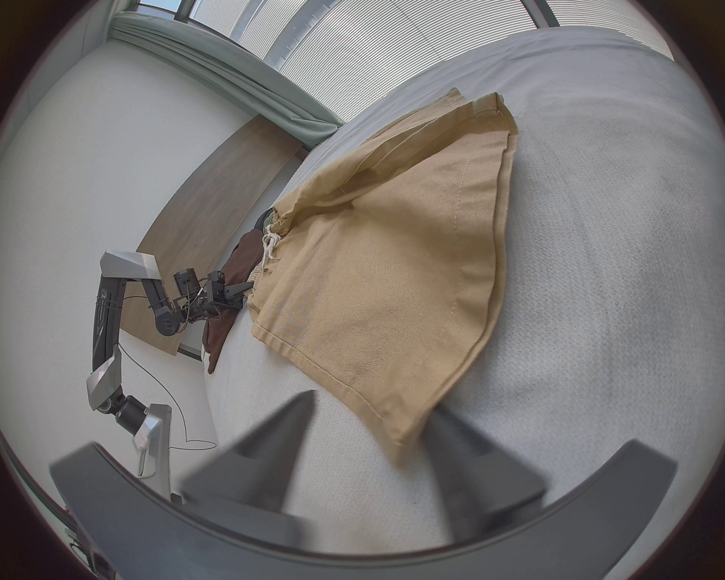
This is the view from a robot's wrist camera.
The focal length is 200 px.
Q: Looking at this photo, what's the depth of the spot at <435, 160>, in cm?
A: 11.5 cm
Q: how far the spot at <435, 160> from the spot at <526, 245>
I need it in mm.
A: 84 mm
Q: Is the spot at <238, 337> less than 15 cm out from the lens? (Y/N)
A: N
